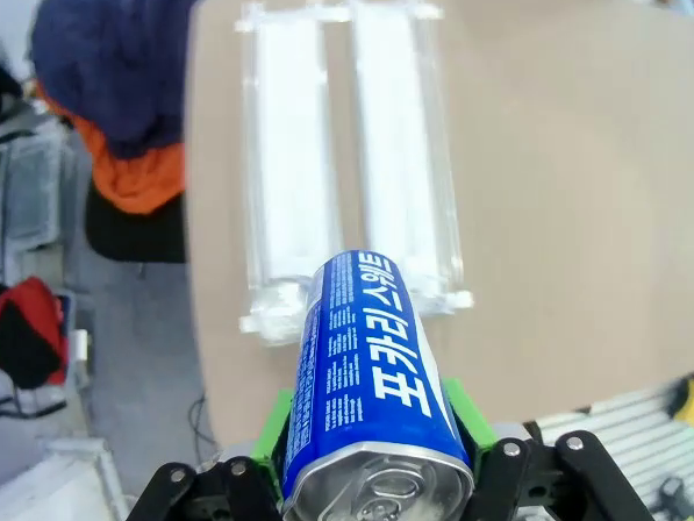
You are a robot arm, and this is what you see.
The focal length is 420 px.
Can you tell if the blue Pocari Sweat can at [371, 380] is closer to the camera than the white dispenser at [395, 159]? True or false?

true

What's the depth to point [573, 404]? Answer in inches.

17.5 in

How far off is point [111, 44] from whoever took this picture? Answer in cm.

68.8 cm

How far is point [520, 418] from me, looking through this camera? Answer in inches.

17.5 in

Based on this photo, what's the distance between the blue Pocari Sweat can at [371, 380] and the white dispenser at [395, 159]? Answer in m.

0.375 m

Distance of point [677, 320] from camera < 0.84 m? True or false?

true

